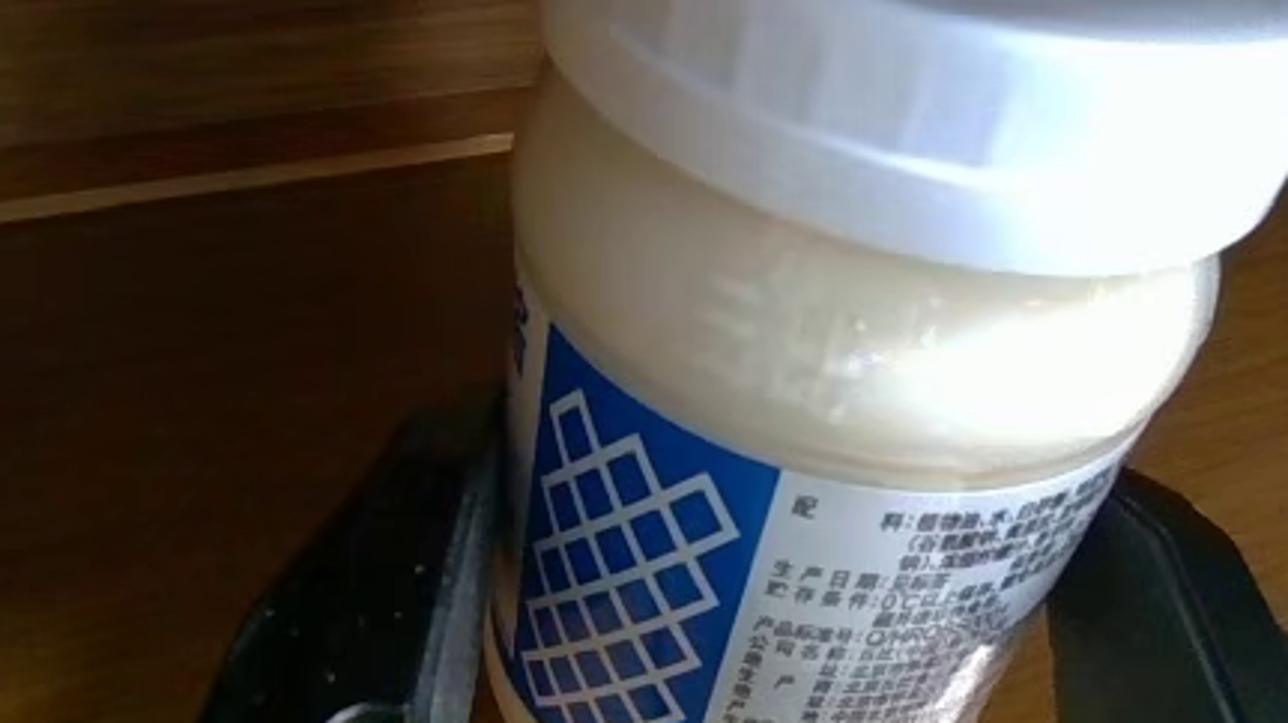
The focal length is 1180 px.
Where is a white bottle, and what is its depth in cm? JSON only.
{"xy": [939, 58], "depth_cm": 5.8}
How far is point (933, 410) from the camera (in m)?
0.072
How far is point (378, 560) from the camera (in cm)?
8.0
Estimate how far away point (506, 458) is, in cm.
9.9
